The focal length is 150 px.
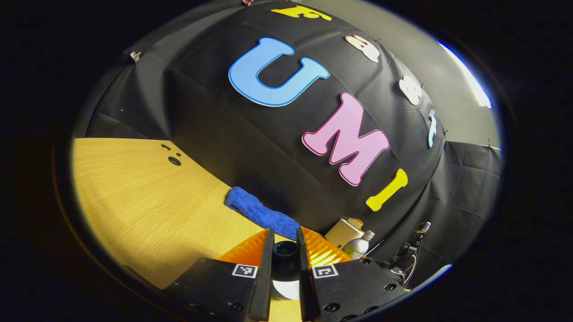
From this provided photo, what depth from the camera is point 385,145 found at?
57.8cm

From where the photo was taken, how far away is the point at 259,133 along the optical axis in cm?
50.7

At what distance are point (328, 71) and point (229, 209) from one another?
27.66 inches

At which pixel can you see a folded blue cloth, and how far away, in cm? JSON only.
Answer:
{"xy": [262, 212], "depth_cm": 50.0}

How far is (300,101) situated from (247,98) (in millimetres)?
194

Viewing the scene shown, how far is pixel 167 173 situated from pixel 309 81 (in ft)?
1.99

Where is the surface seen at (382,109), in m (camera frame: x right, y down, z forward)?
(0.442, -0.297, 0.541)

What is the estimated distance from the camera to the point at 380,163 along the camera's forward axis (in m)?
0.60

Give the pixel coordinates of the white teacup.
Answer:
(285, 292)

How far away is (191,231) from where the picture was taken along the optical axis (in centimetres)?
20.3

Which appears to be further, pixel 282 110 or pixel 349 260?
pixel 282 110

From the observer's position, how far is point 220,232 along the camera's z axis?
0.27 m

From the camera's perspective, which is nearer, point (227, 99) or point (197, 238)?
point (197, 238)

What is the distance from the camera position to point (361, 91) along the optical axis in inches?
20.10

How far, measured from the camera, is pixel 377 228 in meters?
0.72

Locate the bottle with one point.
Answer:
(359, 245)

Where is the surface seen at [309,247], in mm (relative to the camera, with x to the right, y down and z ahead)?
(15, 76, 97)

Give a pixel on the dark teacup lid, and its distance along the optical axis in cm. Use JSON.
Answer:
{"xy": [285, 260], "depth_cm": 9.4}

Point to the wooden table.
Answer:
[147, 214]

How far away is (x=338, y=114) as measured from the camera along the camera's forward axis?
52.3 cm

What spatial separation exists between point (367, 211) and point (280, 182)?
51.7 centimetres

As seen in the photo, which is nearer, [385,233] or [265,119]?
[265,119]
